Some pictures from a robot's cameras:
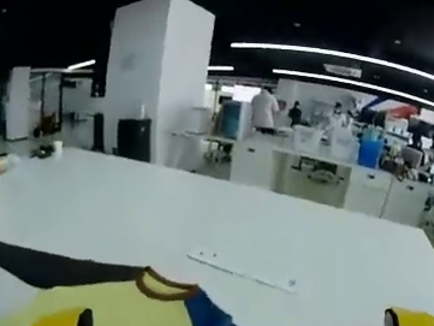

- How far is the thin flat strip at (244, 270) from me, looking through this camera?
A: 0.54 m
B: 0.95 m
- A
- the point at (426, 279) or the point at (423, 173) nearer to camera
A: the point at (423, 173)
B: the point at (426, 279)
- B
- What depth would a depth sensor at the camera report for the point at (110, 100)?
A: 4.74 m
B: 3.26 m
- B
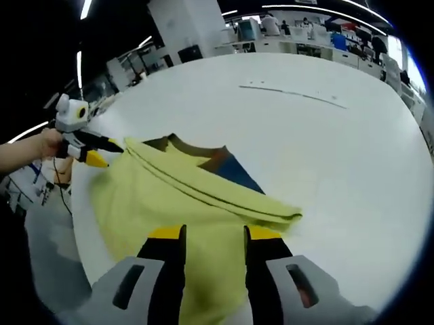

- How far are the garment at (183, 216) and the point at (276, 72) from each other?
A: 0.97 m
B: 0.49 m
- B
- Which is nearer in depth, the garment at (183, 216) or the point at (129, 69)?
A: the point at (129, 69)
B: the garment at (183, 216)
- B
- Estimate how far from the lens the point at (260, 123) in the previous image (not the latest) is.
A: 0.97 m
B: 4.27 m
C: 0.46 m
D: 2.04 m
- B
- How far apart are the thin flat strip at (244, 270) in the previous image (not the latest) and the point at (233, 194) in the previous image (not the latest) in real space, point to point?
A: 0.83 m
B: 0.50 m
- B
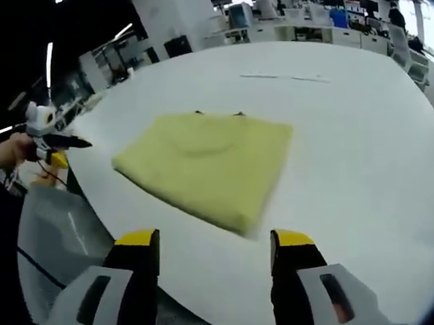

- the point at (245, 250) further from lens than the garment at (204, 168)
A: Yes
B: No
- B
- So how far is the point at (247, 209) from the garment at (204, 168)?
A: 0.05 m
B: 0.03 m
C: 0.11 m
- C
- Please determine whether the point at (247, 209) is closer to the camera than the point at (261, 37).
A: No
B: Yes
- B
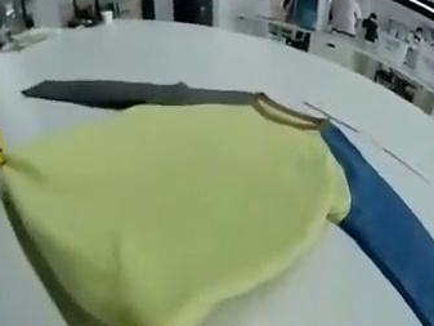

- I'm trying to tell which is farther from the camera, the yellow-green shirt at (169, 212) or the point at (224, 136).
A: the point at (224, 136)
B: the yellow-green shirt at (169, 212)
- A
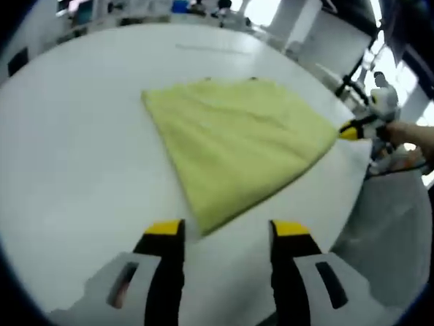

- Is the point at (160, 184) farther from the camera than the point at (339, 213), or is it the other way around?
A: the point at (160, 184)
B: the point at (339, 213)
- B
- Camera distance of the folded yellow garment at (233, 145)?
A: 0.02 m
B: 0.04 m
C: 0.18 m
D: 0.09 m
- C
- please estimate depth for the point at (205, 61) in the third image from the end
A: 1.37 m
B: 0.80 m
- B
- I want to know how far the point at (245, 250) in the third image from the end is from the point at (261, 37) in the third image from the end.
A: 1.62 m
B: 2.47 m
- B
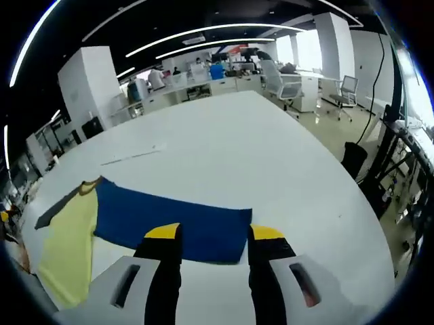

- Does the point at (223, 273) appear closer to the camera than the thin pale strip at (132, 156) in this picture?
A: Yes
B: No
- A
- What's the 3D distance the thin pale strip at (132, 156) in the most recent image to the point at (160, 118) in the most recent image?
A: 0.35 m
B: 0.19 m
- A
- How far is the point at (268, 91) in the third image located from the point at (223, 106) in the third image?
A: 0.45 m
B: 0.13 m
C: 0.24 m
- B
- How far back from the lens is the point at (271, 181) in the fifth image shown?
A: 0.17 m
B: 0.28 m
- A
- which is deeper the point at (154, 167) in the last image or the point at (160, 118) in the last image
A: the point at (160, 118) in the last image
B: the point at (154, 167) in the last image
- A
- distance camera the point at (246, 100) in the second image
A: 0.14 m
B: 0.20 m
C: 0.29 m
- C
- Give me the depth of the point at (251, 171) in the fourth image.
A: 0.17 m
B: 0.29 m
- B
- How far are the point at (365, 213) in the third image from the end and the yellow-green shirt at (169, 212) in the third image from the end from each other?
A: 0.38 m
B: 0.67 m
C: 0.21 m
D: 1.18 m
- C
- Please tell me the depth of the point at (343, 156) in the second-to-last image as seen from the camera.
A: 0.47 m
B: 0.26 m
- B
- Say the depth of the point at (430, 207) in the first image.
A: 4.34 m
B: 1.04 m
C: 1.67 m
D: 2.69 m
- C
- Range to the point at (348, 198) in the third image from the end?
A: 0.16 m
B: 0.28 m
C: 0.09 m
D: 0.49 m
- B
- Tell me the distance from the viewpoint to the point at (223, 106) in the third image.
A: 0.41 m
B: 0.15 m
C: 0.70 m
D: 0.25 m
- A
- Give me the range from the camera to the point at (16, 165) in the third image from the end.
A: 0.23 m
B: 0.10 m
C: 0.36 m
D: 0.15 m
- A
